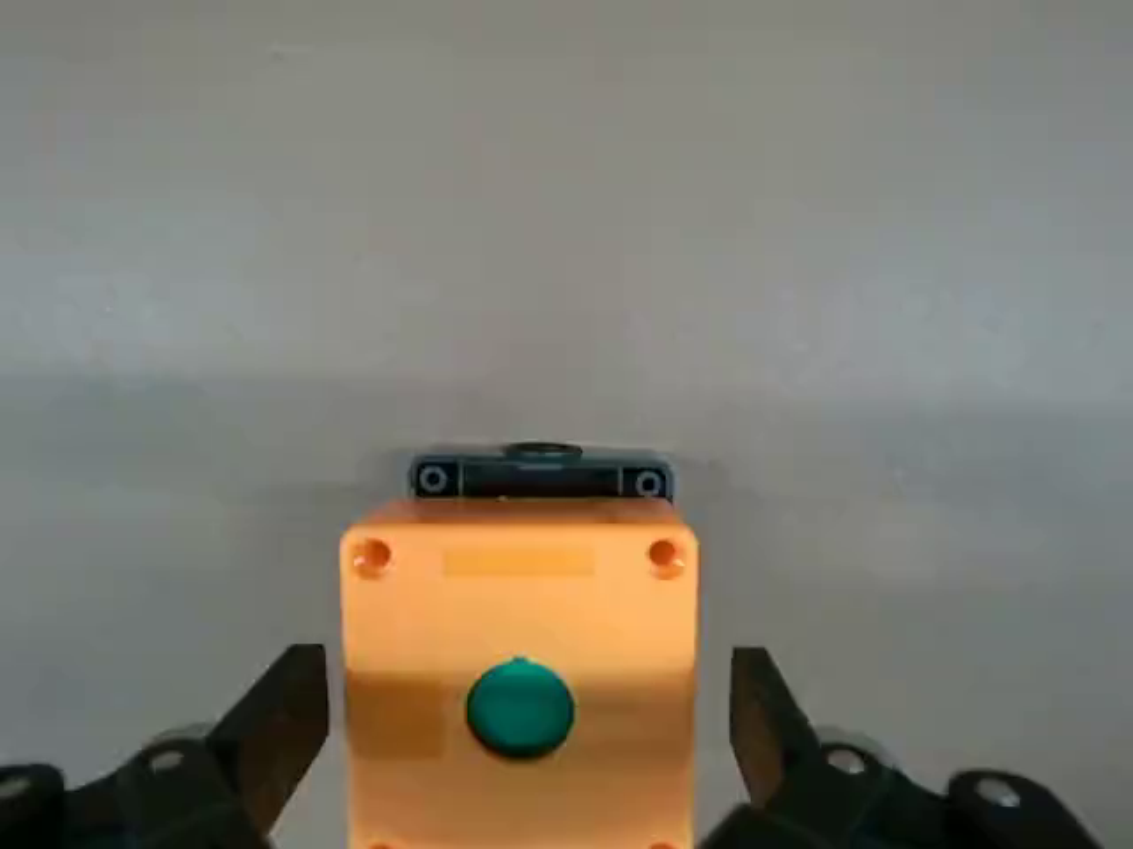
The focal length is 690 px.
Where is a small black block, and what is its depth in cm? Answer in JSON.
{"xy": [540, 480], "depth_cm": 18.0}
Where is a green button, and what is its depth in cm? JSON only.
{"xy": [521, 706], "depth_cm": 13.2}
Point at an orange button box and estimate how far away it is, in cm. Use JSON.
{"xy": [517, 586], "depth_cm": 13.1}
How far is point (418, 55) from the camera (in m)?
0.20
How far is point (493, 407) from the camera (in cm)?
20.9
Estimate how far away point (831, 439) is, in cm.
21.1
